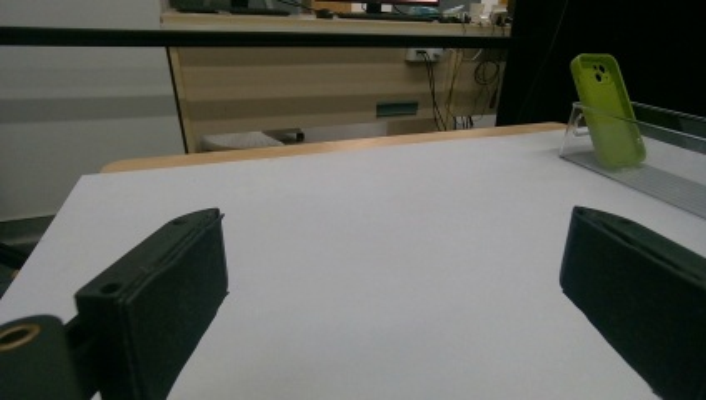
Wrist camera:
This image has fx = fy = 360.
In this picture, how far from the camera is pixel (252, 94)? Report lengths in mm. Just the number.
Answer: 1397
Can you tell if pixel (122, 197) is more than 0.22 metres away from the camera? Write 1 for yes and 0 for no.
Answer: 1
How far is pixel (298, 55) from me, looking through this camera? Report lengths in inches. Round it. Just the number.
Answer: 55
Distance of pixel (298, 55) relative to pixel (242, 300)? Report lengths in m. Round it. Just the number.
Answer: 1.32
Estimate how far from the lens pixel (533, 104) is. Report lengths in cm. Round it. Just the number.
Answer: 140
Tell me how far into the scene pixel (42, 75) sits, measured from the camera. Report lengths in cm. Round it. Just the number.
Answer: 111
